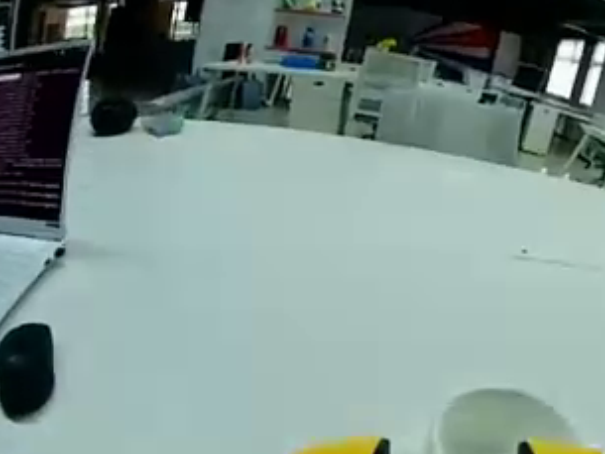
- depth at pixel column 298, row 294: 460mm
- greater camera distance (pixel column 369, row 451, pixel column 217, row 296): pixel column 217, row 296
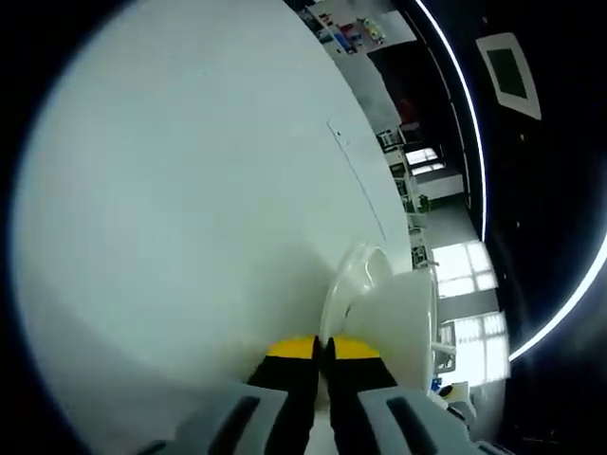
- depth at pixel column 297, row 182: 185mm
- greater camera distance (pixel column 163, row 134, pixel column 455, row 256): pixel column 455, row 256
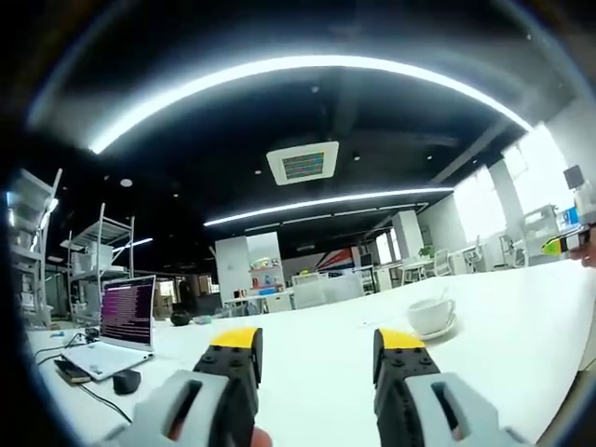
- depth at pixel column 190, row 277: 4870mm
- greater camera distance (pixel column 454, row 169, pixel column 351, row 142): pixel column 454, row 169
